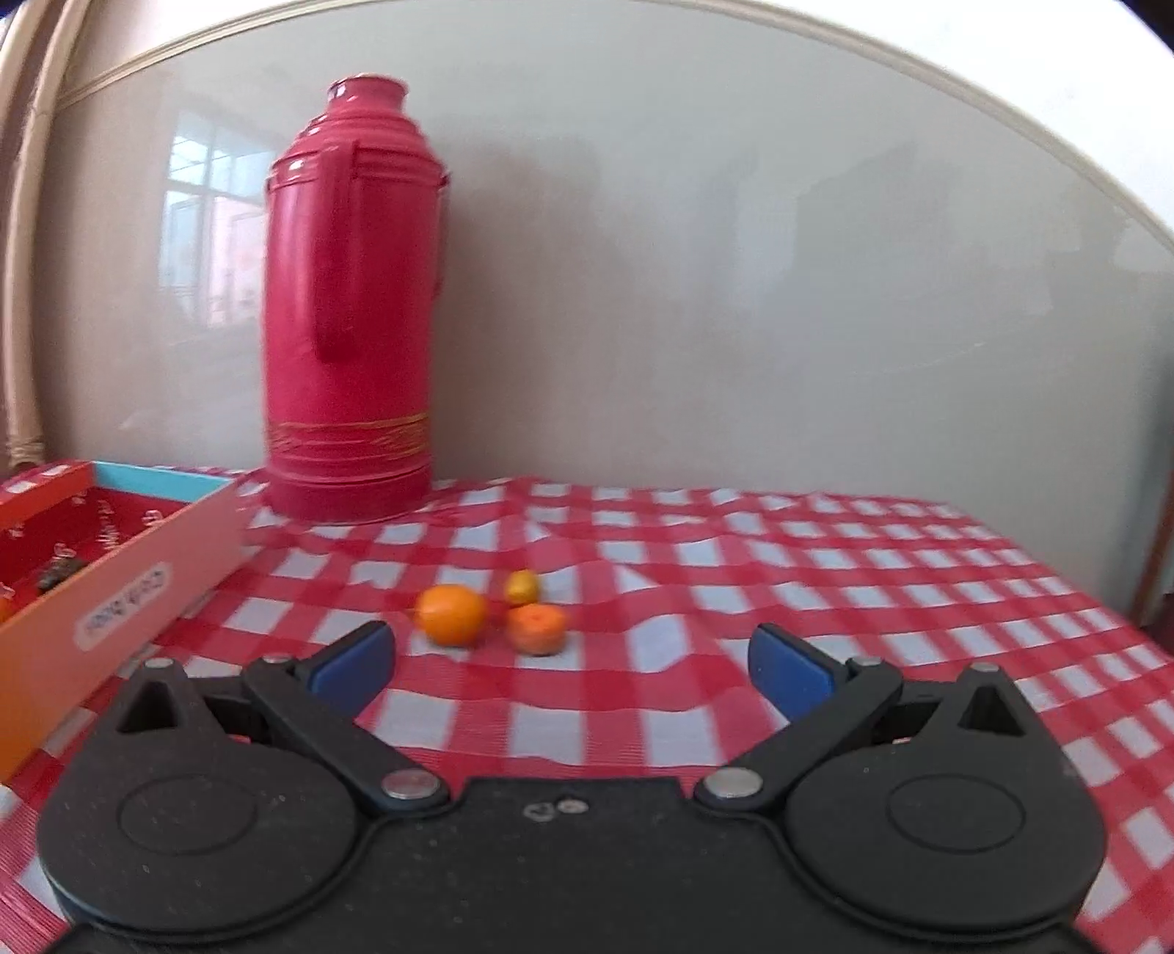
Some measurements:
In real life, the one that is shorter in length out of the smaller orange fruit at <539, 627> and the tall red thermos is the smaller orange fruit.
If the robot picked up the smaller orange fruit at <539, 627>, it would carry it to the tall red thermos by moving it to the left in the frame.
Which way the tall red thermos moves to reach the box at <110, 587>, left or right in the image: left.
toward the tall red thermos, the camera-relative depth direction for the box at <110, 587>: farther
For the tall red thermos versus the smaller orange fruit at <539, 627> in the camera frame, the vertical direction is up.
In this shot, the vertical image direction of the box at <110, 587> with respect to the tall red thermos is down.
